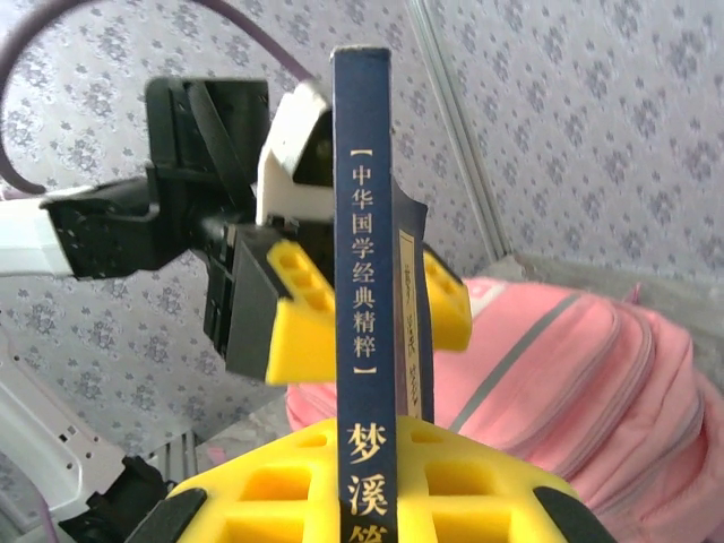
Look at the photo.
Q1. At what distance from the camera does the spot at 129,187 appear?
A1. About 308 millimeters.

Q2. Let me check the distance from the spot at 666,381 to the spot at 546,131.
A2. About 510 millimeters.

Q3. Judging from the image, how far is the spot at 462,298 from the spot at 680,171?
A3. About 534 millimeters.

Q4. From the viewpoint of this shot, is the spot at 660,135 under 270 millimeters away? (yes/no)
A4. No.

Q5. For this image, is the camera closer to the spot at 462,298 or not, when compared with the spot at 666,381? (yes/no)
A5. Yes.

Q6. Taking the spot at 680,171 as the reference, how far behind it is the spot at 546,131 in depth?
A6. About 161 millimeters.

